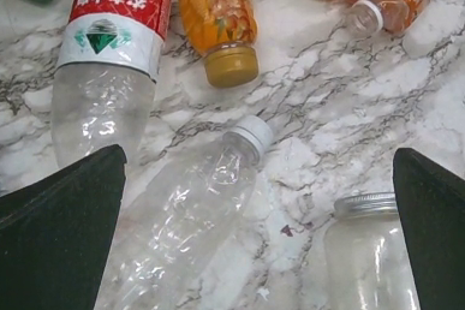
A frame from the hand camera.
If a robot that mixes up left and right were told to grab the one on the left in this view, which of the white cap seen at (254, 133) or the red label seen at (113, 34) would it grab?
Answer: the white cap
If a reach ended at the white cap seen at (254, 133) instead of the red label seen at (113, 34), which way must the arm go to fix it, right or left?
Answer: left
